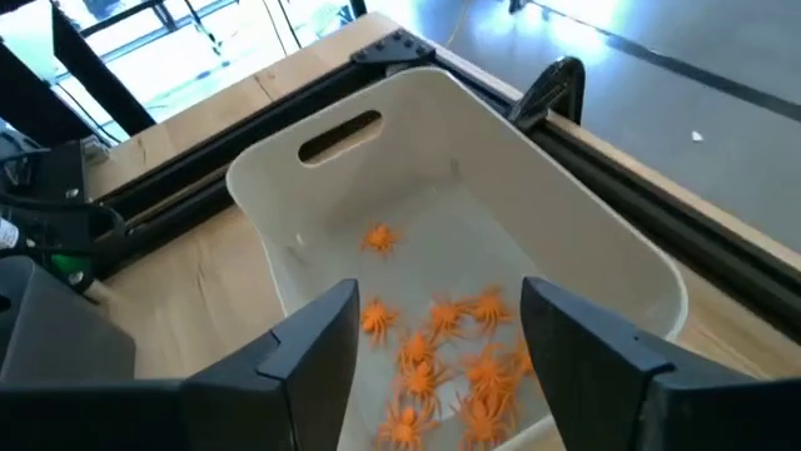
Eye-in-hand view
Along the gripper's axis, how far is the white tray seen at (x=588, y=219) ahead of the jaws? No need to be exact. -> 6 centimetres
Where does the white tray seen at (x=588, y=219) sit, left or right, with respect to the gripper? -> Right
